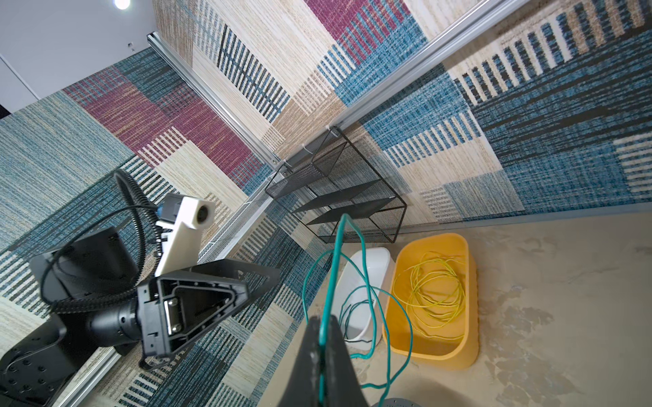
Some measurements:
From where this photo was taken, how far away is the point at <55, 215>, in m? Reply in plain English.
The point at <55, 215> lies at roughly 0.570 m from the camera.
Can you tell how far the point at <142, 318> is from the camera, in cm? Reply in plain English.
The estimated depth of the point at <142, 318> from the camera is 20.5 cm.
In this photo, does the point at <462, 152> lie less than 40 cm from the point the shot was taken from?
No
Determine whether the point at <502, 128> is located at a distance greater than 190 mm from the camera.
Yes
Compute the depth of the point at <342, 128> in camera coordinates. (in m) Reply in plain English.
Along the camera's viewing axis, the point at <342, 128> is 0.550 m out.
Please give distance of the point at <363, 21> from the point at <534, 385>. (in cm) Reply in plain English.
Going straight from the point at <363, 21> to the point at <534, 385> covers 58.7 cm.
